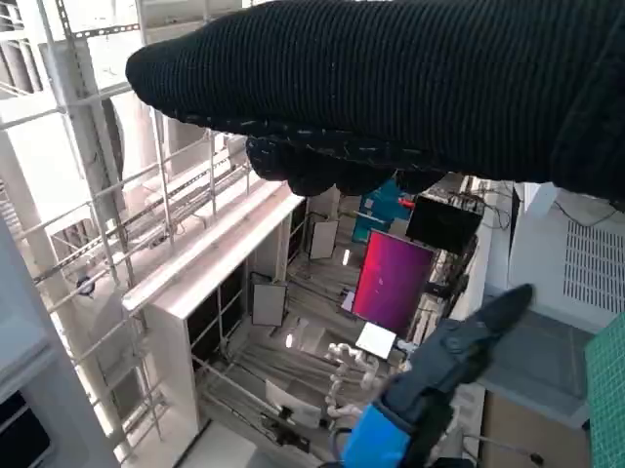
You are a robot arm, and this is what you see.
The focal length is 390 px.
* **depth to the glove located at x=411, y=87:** 62 mm.
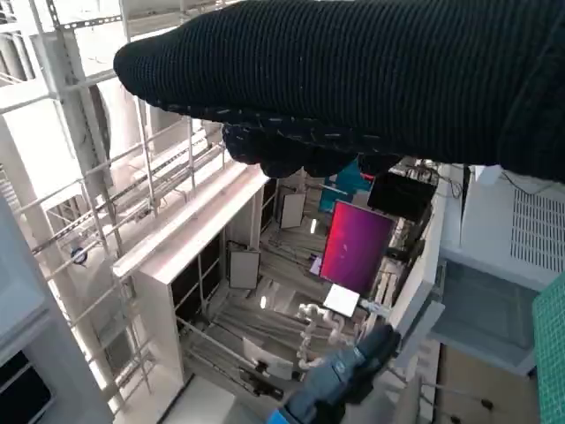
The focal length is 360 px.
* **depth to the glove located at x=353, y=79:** 59 mm.
